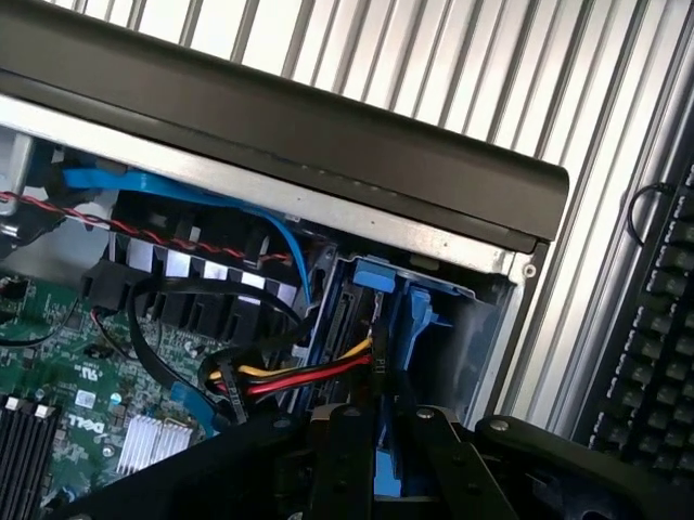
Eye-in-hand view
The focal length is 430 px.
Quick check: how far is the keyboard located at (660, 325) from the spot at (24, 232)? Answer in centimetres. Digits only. 37.9
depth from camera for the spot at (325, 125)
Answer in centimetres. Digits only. 15.2
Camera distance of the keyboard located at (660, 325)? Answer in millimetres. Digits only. 299
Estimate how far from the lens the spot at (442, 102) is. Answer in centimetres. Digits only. 32.6
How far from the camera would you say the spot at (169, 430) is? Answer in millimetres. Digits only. 305
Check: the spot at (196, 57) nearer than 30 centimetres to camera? Yes.
